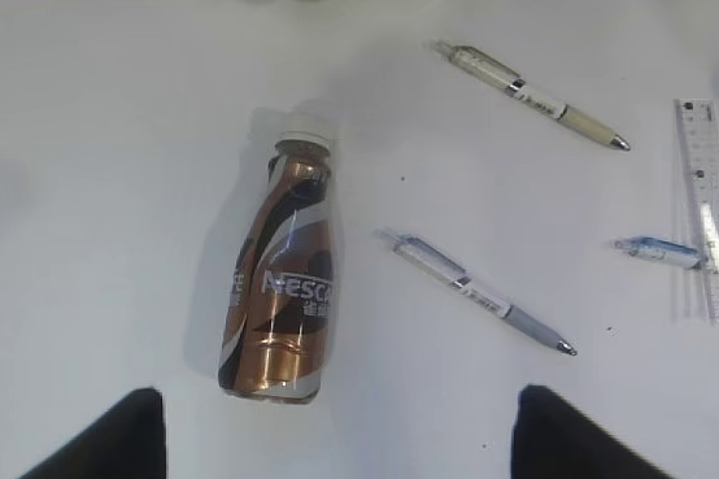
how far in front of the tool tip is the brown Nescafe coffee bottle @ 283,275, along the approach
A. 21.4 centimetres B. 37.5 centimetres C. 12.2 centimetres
A
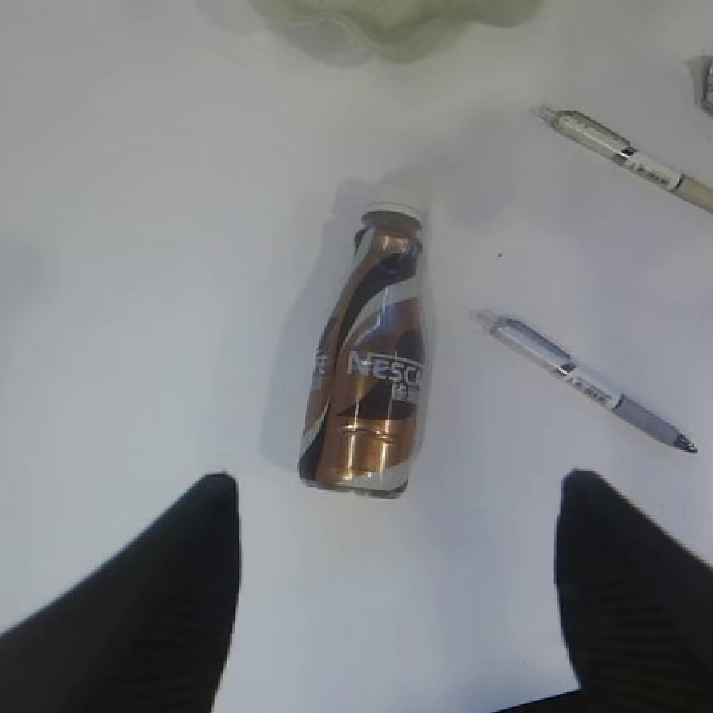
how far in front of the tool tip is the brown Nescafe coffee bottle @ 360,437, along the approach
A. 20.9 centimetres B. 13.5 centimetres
A
